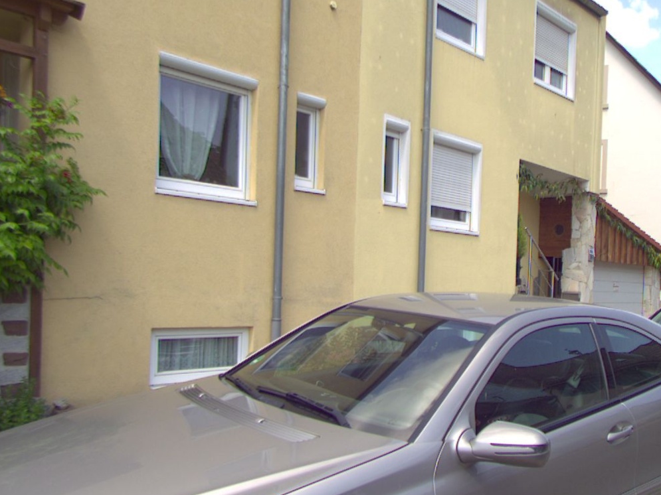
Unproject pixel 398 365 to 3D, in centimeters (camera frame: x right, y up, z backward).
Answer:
(41, -68, -387)

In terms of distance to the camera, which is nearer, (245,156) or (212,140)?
(245,156)

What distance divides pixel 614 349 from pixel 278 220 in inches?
199

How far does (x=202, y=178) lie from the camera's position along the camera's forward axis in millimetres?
9002

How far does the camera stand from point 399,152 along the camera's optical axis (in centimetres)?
935

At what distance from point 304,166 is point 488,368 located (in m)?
4.62

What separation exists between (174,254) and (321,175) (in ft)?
7.35

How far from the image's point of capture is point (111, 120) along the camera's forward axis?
21.3 ft

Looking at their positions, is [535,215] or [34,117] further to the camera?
[535,215]

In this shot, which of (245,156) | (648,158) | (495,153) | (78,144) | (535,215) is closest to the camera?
(78,144)

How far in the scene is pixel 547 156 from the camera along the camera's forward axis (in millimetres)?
11833

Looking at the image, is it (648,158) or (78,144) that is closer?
(78,144)

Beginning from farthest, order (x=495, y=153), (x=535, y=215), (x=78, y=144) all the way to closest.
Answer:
1. (x=535, y=215)
2. (x=495, y=153)
3. (x=78, y=144)

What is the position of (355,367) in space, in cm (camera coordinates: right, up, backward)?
(15, -66, -377)

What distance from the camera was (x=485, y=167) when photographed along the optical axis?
10509 millimetres

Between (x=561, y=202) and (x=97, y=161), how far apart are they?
10385 millimetres

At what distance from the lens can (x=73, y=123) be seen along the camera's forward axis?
6.29 metres

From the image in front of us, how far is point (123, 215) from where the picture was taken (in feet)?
21.6

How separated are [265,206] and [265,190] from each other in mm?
161

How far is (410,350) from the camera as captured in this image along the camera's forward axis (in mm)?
3875

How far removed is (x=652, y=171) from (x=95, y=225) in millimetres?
20419

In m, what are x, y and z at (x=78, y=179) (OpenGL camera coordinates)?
(-2.24, 0.58, -6.23)

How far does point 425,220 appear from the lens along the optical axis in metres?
9.31
